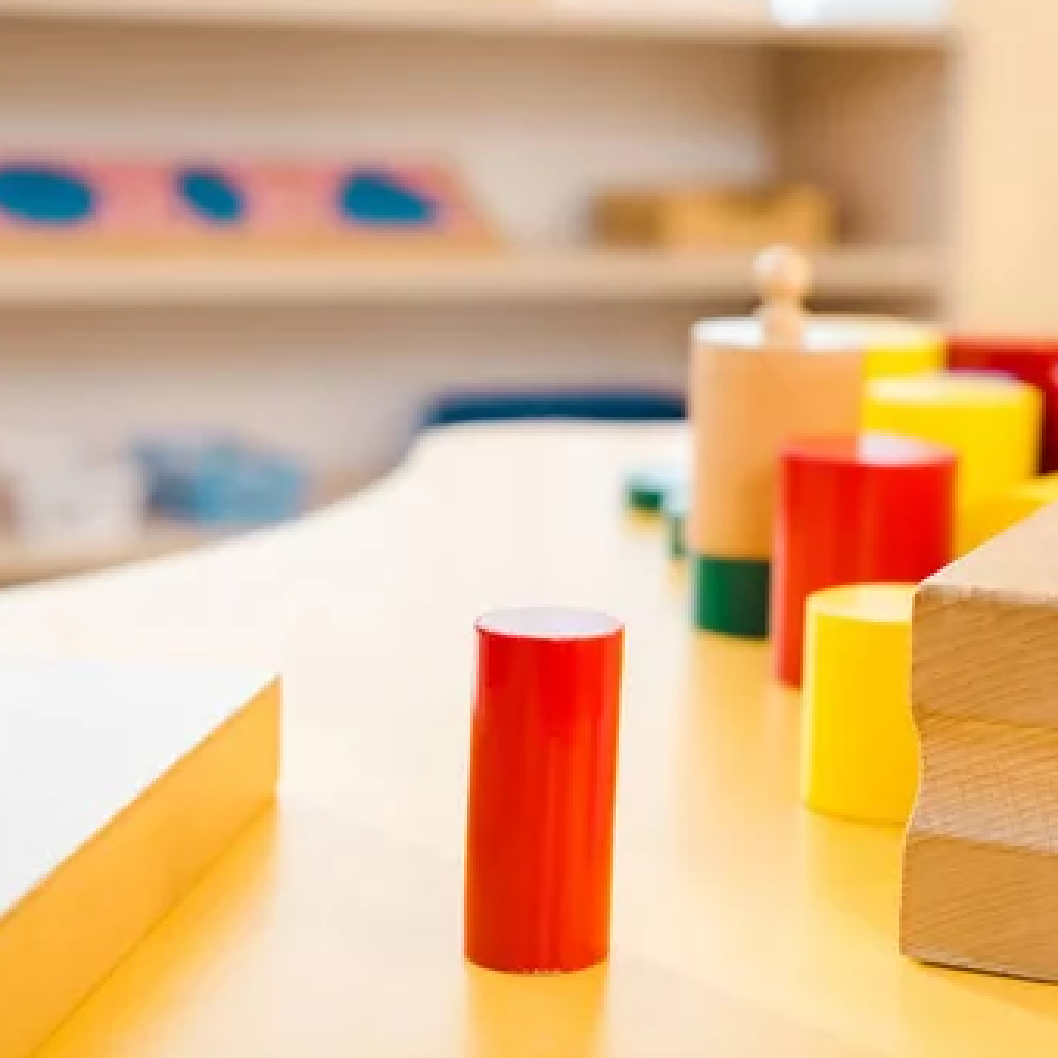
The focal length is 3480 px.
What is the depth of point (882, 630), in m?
0.645
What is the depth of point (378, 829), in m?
0.630
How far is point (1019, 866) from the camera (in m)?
0.563
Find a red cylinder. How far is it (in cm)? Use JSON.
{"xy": [543, 788], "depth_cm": 55.7}
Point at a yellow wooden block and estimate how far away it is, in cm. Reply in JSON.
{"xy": [860, 704], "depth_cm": 64.6}
